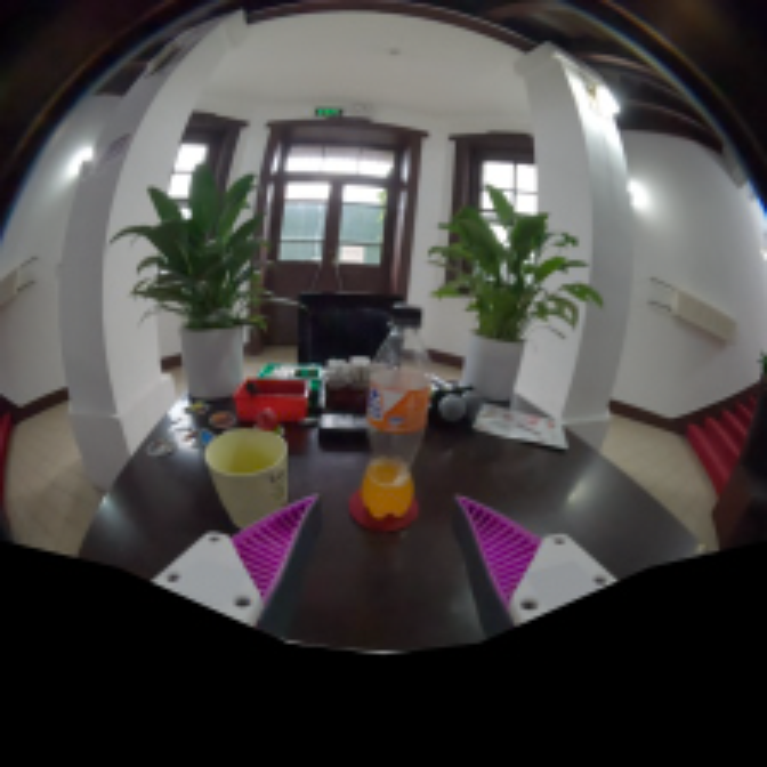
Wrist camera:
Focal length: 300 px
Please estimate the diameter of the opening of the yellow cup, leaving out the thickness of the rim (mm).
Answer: 83 mm
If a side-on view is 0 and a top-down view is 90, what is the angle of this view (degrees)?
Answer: 19°
